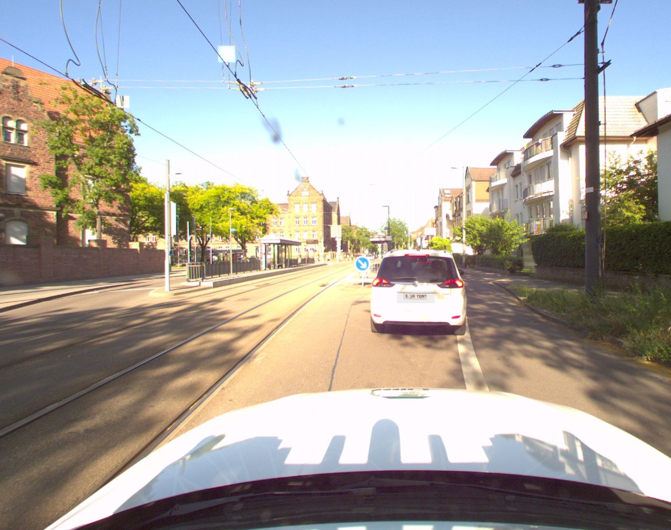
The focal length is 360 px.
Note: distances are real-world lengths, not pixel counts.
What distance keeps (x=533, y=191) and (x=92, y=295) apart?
1065 inches

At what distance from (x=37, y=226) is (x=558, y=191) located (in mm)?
43485

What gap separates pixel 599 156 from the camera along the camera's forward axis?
7.58m

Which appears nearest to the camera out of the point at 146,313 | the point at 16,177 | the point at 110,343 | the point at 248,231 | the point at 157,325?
the point at 110,343

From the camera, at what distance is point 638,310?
526 cm

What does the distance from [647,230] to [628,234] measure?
819mm

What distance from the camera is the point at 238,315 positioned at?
33.0 ft

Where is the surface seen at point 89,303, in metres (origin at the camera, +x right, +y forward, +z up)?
(-8.22, 14.04, -1.27)

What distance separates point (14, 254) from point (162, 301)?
12757mm

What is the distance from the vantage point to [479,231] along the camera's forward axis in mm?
28303

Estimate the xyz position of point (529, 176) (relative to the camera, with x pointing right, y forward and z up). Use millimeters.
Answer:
(16280, 27379, 7248)

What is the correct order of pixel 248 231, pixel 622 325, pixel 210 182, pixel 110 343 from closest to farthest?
pixel 622 325 < pixel 110 343 < pixel 248 231 < pixel 210 182

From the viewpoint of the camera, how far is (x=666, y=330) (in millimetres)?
4584

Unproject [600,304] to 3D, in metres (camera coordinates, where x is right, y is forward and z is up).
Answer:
(5.38, 6.49, -0.79)

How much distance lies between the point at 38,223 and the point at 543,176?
43.2m

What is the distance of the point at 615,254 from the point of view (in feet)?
35.8

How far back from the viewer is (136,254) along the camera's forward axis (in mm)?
32735

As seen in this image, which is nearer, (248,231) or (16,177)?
(16,177)

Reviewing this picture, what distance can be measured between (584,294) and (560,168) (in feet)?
64.6

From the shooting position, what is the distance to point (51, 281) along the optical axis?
23.8 meters

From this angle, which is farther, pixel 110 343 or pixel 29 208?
pixel 29 208

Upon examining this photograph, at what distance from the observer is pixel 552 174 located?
75.9 feet

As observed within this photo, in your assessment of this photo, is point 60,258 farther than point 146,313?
Yes
